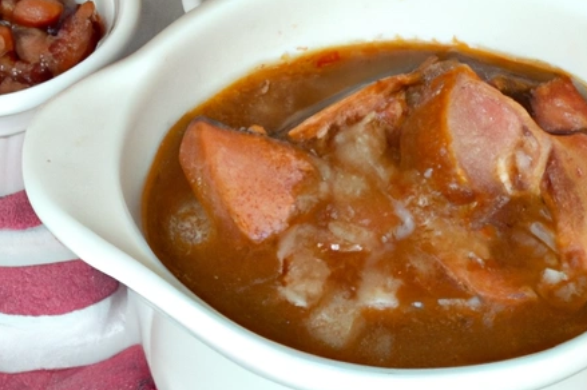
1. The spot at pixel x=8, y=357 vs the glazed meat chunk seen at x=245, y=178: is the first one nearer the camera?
no
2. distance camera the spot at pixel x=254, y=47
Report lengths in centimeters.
48.6 cm
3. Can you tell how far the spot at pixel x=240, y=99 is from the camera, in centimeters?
48.1 cm
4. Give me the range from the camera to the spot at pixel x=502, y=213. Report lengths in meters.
0.434 m
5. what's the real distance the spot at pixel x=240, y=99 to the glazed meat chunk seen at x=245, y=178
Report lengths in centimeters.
5.4 cm
